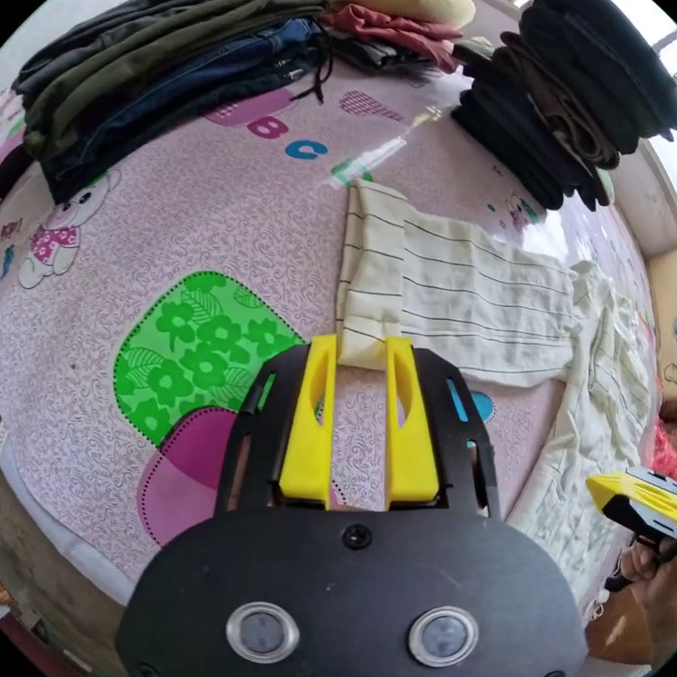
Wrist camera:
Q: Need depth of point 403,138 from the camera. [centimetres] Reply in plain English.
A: Point 403,138 appears at a camera distance of 27.0 cm.
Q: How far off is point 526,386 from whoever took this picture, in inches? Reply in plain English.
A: The depth of point 526,386 is 8.7 in.
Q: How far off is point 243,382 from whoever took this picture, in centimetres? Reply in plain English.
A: The estimated depth of point 243,382 from the camera is 15.9 cm.
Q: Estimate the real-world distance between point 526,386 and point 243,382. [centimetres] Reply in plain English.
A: A straight line from point 526,386 to point 243,382 would be 26.8 cm long.
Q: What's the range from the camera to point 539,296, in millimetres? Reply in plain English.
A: The depth of point 539,296 is 253 mm.
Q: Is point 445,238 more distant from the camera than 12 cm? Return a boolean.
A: true
